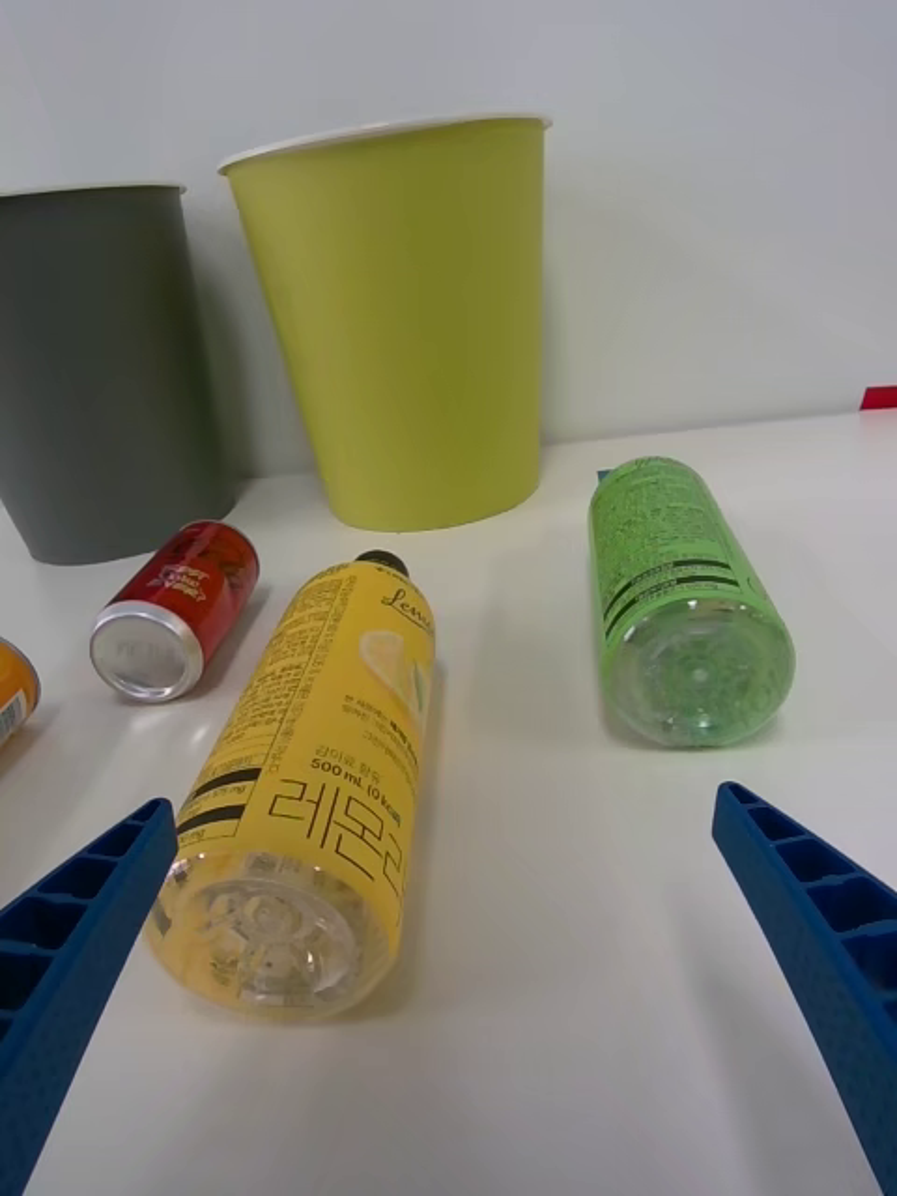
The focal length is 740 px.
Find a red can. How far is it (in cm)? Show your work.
Position in the image: (176, 610)
Endpoints: (131, 580), (222, 641)
Apparent span = √((222 − 131)² + (641 − 580)²) = 110 px
True span ≈ 5.1 cm
Distance from the camera = focal length × true span ÷ apparent span = 740 × 5.1 ÷ 110 = 34.3 cm
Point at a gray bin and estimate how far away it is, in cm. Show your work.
Position in the image: (105, 365)
Endpoints: (93, 187), (126, 557)
Apparent span = √((126 − 93)² + (557 − 187)²) = 371 px
True span ≈ 23.4 cm
Distance from the camera = focal length × true span ÷ apparent span = 740 × 23.4 ÷ 371 = 46.7 cm
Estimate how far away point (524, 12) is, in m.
0.487
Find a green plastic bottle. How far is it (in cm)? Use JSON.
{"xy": [681, 598], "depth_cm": 23.8}
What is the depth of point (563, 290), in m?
0.573
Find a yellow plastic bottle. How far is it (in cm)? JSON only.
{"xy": [314, 776], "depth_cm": 18.4}
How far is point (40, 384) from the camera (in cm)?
45.3
